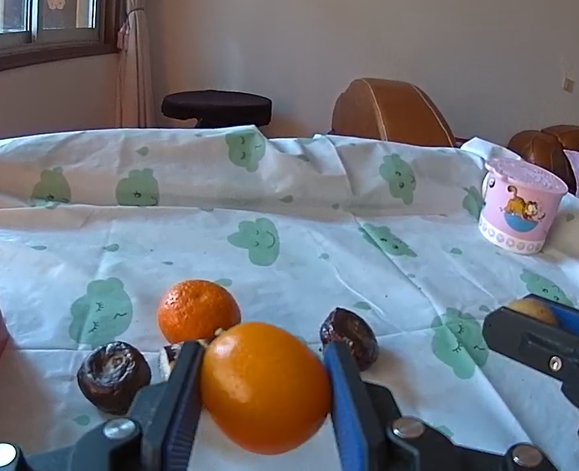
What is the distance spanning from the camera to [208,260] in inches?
12.25

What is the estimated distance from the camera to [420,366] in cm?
23.0

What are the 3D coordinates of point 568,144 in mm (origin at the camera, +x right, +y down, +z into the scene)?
(1791, -589, 2087)

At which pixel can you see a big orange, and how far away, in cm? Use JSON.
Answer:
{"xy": [263, 386], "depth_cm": 9.6}

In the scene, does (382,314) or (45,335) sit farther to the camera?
(382,314)

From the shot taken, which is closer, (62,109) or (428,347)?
(428,347)

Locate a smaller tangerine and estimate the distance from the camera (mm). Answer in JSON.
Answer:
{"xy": [198, 310], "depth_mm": 210}

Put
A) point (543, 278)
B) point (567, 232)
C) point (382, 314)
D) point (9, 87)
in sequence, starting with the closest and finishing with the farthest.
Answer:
point (382, 314)
point (543, 278)
point (567, 232)
point (9, 87)

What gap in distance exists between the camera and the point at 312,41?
2.275 m

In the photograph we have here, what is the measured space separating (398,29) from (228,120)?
47.62 inches

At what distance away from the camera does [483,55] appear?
2197mm

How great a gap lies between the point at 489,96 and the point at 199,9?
1.930 meters

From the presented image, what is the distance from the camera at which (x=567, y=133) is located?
2105 mm

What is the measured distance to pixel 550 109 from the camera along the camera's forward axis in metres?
2.288

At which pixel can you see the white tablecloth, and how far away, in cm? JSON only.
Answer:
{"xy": [210, 233], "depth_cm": 34.7}

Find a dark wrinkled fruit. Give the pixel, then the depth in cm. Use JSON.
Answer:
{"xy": [111, 376], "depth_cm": 17.0}

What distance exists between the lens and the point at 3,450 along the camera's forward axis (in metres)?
0.058

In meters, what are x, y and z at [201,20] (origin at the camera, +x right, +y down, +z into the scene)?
(-0.533, -1.353, 2.231)

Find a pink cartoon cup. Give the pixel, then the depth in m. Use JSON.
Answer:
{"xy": [520, 212], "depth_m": 0.380}

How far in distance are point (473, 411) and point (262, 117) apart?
2.021 meters

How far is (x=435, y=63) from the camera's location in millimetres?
2264

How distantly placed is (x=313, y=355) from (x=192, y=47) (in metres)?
2.590
